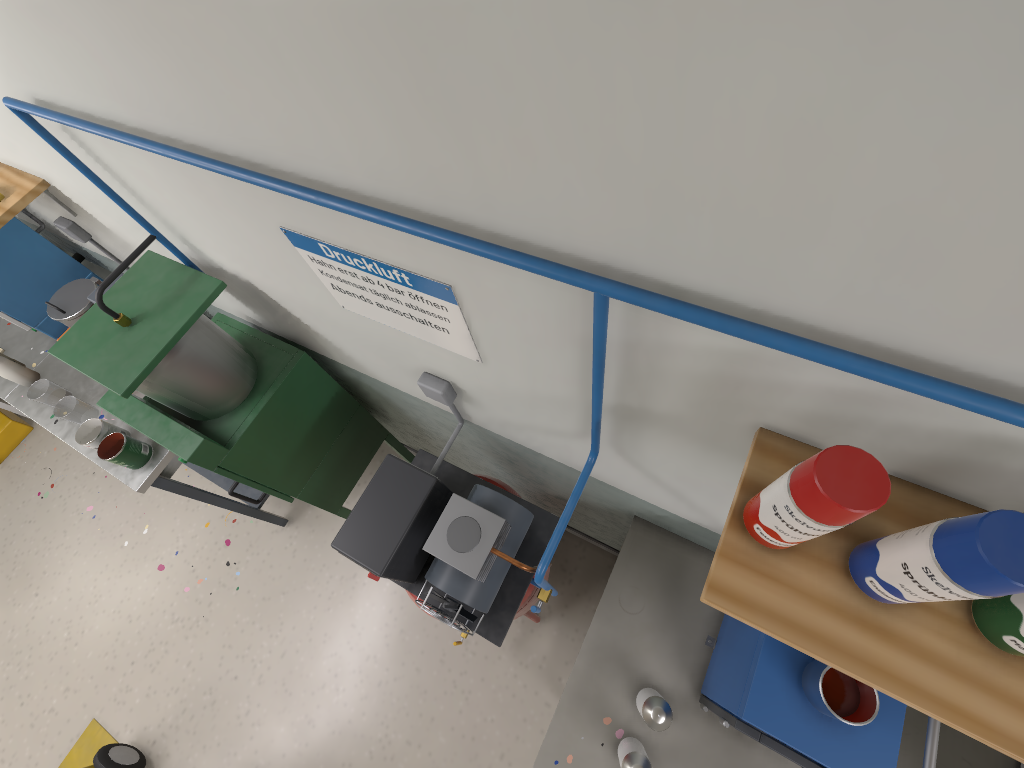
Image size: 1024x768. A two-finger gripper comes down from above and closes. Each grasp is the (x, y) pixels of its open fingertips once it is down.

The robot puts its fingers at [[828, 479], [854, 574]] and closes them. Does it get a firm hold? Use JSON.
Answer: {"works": false, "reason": "finger_hits_object"}

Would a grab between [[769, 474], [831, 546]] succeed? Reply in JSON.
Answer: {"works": false, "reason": "slips"}

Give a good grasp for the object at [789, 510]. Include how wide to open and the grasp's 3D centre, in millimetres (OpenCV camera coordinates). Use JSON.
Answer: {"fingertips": [[801, 450], [866, 529]], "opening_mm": 80, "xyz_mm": [289, 94, 425]}

